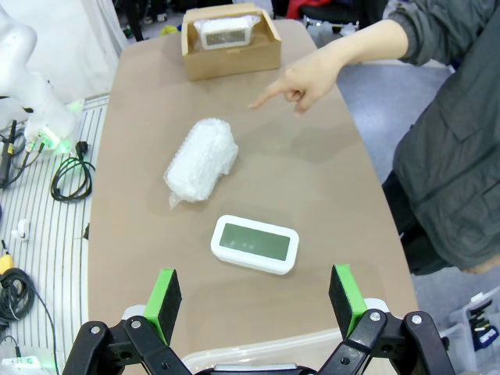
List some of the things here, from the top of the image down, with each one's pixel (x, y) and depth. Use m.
1. black chair: [362, 13]; 1.830 m
2. bubble wrap package: [214, 33]; 0.691 m
3. cardboard box: [264, 52]; 0.644 m
4. bubble wrap package: [209, 150]; 0.489 m
5. white digital device: [267, 248]; 0.440 m
6. clear plastic container: [312, 351]; 0.404 m

